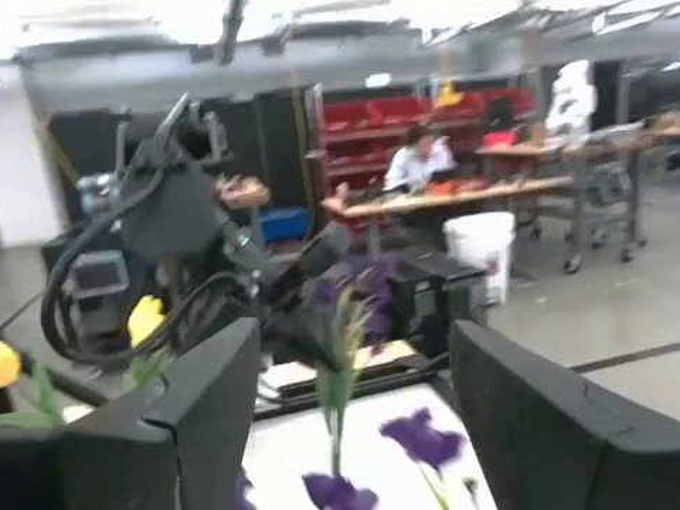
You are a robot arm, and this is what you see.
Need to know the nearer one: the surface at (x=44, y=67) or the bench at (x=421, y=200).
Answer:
bench at (x=421, y=200)
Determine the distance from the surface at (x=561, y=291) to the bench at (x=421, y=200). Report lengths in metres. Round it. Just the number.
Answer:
1.2
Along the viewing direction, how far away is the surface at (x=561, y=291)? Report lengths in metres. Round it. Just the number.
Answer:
3.4
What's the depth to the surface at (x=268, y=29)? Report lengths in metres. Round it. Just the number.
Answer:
4.6
